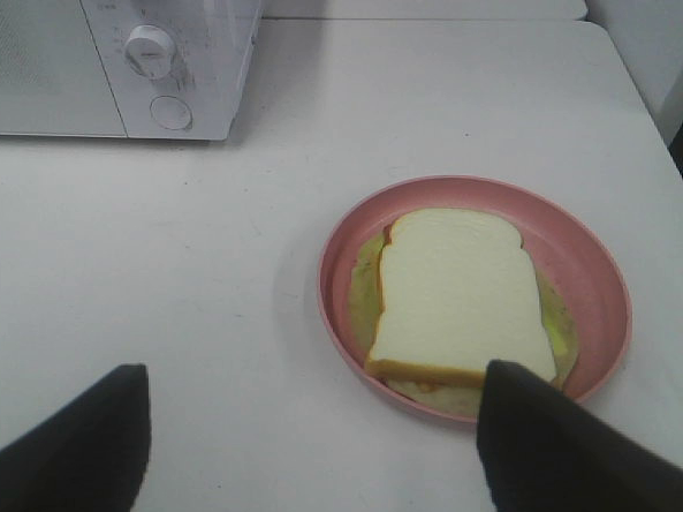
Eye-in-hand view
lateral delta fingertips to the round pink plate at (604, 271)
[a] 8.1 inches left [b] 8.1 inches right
b
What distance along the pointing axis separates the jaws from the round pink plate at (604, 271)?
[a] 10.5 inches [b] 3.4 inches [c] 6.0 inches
a
